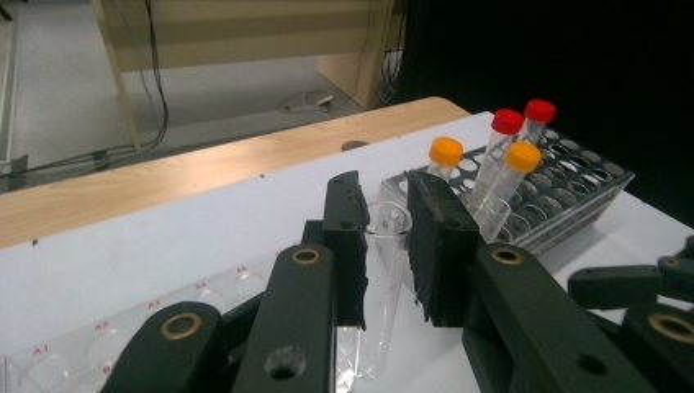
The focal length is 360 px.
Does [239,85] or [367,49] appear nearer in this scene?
[367,49]

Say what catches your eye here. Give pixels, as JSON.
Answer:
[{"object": "clear uncapped tube", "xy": [383, 279]}]

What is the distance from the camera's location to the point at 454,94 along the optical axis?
138.6 cm

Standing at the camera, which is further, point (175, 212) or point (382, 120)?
point (382, 120)

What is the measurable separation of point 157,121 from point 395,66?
120.4 centimetres

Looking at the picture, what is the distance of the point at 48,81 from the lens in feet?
6.07

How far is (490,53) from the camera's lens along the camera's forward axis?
1195 mm

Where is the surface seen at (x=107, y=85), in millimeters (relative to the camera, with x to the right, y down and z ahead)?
(-1282, -593, 1887)

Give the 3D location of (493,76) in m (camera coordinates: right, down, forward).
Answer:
(0.499, -0.410, 1.204)

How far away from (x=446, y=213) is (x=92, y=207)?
1.256 ft

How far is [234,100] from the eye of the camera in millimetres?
1939

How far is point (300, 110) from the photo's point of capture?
76.66 inches

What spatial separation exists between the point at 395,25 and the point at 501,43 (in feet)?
2.28

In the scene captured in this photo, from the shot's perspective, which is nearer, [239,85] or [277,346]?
[277,346]

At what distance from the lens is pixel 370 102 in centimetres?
194.6

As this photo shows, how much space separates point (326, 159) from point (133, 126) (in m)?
1.37

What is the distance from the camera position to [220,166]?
423mm

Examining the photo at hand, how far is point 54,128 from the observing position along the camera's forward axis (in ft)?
5.10
